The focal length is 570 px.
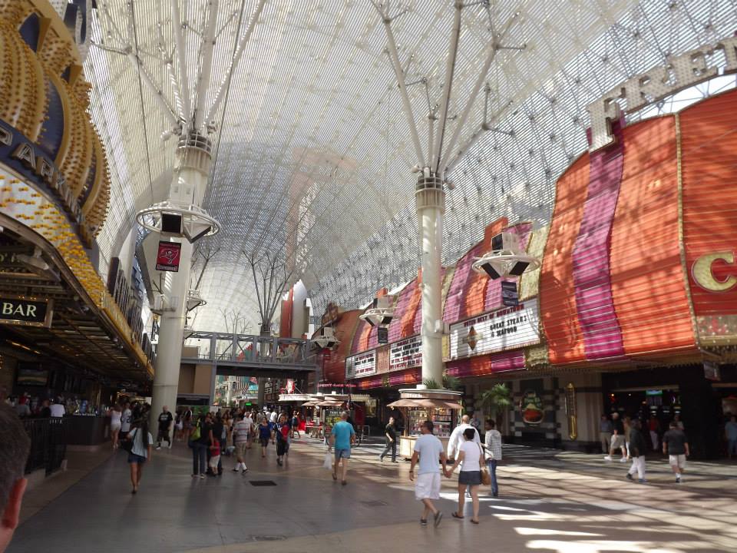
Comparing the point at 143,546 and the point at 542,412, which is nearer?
the point at 143,546

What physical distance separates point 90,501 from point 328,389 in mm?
42717

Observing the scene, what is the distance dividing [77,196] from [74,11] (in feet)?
17.0

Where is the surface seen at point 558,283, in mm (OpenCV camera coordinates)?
(6897, 265, 20516)

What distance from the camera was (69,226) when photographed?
841cm

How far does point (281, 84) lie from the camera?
4159 cm

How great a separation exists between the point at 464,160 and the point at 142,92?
20.8 meters

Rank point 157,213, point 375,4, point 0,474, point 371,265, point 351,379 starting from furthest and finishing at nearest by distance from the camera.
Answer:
point 371,265
point 351,379
point 375,4
point 157,213
point 0,474

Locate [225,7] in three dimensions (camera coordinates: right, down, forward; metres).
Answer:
(-8.34, -15.68, 32.94)

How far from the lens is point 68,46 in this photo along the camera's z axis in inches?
441

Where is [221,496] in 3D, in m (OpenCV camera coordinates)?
(-3.00, 4.49, 11.53)

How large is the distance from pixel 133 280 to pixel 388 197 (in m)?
22.0

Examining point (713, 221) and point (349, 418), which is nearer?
point (713, 221)

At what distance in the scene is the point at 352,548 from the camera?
7379 mm

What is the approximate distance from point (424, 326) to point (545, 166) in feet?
38.7

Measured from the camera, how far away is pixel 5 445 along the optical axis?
5.43 ft

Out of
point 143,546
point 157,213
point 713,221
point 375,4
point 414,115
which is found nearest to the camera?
point 143,546

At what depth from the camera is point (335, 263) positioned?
66.8 m

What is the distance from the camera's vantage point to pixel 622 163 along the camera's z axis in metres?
19.1

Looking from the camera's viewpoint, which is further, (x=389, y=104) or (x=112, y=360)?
(x=389, y=104)

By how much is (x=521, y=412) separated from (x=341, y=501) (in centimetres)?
1979

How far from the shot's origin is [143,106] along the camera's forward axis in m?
33.7

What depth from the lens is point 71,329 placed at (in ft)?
54.1
